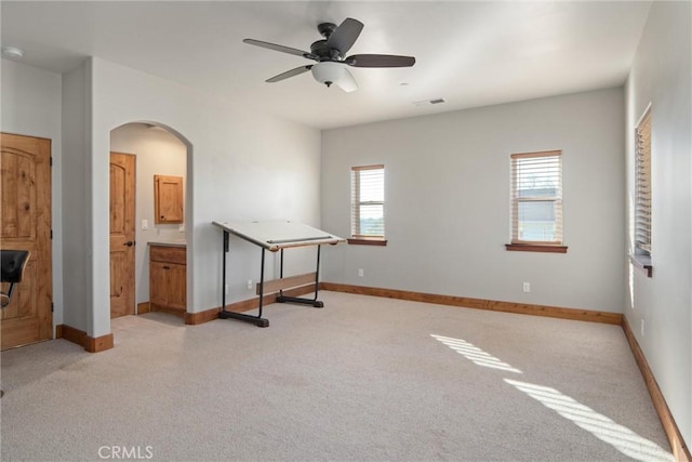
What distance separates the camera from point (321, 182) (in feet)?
22.4

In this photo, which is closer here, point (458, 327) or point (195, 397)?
point (195, 397)

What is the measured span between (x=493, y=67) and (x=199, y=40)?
107 inches

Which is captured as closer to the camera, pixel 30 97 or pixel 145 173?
pixel 30 97

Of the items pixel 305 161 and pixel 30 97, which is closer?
pixel 30 97

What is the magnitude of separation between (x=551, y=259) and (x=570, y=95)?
1974 mm

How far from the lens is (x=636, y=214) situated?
3680mm

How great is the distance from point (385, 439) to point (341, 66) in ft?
8.36

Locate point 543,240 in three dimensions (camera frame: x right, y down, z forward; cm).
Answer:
(248, 12, 504)

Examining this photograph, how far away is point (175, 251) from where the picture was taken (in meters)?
5.02

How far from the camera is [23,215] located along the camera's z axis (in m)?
3.83

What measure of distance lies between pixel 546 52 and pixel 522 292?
2.89m

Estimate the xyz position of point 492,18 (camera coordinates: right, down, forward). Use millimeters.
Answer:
(1077, -1558, 2941)

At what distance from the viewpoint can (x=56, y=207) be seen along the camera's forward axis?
4.07m

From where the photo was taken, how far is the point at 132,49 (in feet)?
11.5

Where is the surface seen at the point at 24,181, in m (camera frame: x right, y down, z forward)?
(-3.08, -0.48, 3.84)

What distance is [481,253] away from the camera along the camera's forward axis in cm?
540

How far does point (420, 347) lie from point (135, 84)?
381cm

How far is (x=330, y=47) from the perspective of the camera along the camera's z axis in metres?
2.84

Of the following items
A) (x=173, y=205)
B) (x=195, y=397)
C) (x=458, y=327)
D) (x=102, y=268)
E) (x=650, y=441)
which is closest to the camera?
(x=650, y=441)

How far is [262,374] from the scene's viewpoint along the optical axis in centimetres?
315

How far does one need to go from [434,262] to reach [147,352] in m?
3.79

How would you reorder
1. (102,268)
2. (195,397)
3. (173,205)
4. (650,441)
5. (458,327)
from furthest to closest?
(173,205), (458,327), (102,268), (195,397), (650,441)
